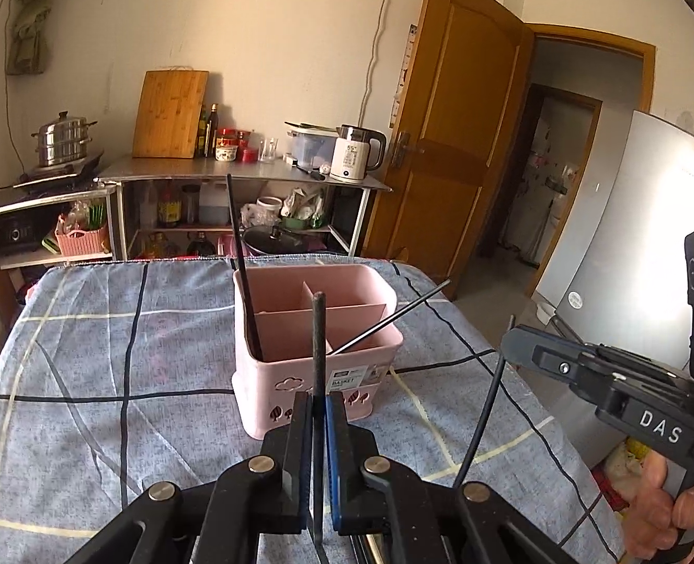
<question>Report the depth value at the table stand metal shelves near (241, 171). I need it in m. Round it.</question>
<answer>1.16 metres</answer>
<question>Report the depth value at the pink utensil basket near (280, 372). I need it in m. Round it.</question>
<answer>0.24 metres</answer>
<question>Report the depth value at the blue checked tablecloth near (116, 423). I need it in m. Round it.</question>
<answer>0.24 metres</answer>
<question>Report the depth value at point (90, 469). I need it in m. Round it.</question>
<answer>0.18 metres</answer>
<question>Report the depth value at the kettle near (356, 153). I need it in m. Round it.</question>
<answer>1.22 metres</answer>
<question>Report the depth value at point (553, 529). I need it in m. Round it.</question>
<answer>0.23 metres</answer>
